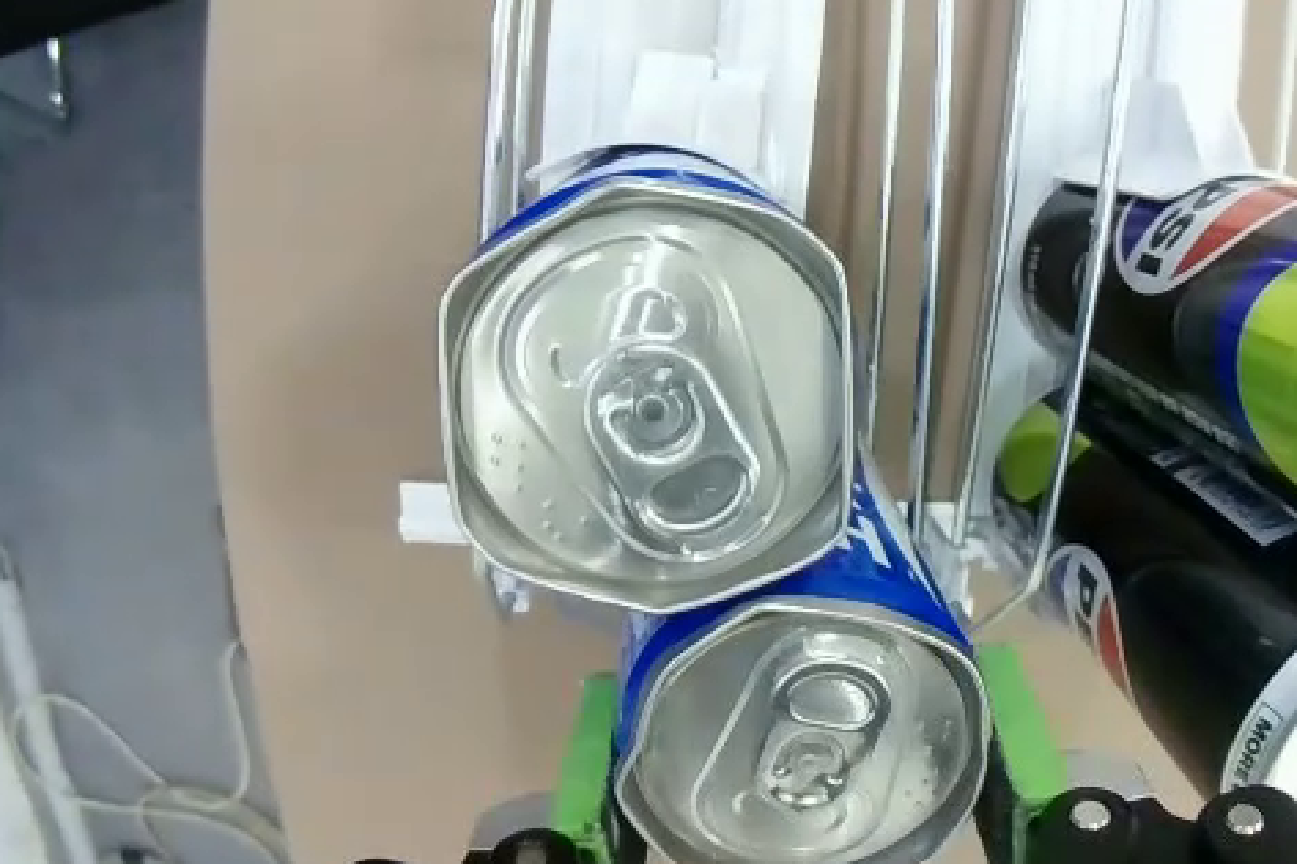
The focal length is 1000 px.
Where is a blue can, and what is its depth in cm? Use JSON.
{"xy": [804, 720], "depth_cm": 11.7}
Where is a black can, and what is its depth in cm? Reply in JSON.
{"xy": [1287, 670], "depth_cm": 13.5}
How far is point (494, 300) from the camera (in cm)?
10.4
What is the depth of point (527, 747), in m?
0.284
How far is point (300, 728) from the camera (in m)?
0.276
